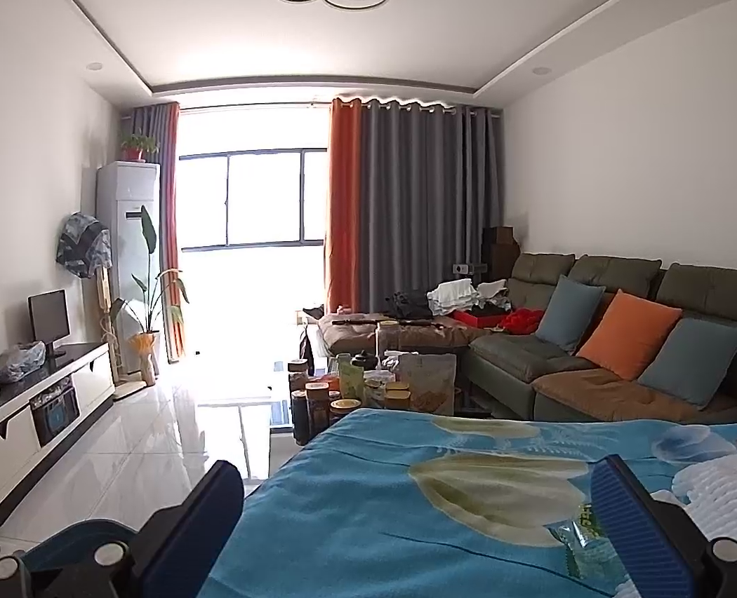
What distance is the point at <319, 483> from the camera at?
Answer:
That's 33.3 cm.
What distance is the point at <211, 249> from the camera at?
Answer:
That's 379.9 cm.
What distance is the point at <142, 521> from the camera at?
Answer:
That's 128.7 cm.
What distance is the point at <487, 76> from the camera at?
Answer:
That's 311.2 cm.
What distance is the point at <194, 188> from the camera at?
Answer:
That's 370.6 cm.
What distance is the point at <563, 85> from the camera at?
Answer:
That's 275.3 cm.
